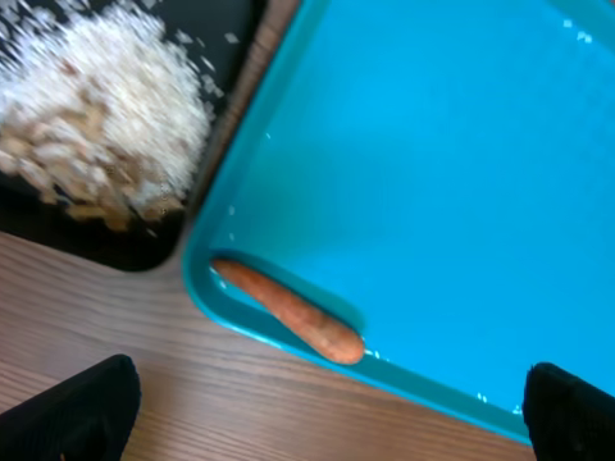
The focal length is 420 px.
> Moving the teal tray at (478, 185) away from the photo's centre by pushing: which side is the pusher on, left or right?
left
> If the camera wanted to lean toward the teal tray at (478, 185), which way would it lean, left or right?
right
